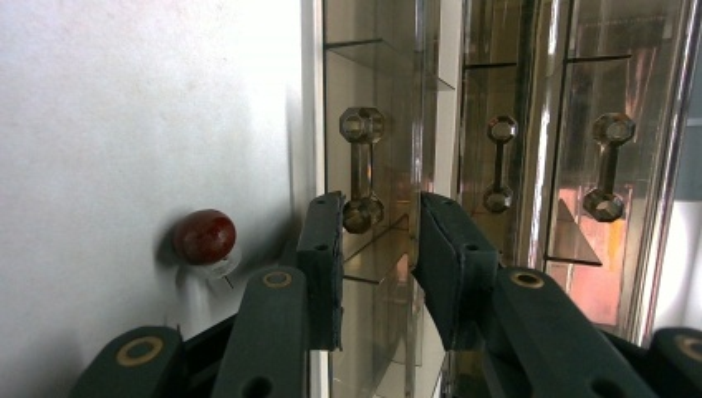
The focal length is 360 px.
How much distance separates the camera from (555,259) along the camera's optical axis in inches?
5.30

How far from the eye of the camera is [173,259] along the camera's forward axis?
6.8cm

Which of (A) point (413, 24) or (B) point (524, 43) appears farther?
(B) point (524, 43)

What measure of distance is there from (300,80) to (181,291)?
64 mm

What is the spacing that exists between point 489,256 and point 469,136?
0.080m

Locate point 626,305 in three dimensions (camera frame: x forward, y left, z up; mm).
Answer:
(128, -99, -39)

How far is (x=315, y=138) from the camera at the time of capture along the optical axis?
9.9 cm

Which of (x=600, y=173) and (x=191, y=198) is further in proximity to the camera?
(x=600, y=173)

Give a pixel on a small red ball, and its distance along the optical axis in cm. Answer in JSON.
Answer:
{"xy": [204, 236], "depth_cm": 6.4}

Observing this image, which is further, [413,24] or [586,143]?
[586,143]

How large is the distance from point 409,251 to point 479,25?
0.088 meters

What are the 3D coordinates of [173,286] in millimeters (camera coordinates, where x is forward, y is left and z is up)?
(68, 34, -17)

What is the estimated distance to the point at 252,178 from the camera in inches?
3.42

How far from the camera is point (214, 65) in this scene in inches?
2.89

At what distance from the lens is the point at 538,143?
0.424 feet

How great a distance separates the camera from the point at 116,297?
58 mm

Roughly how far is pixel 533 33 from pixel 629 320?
4.20 inches

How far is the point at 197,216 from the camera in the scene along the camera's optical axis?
2.58 inches
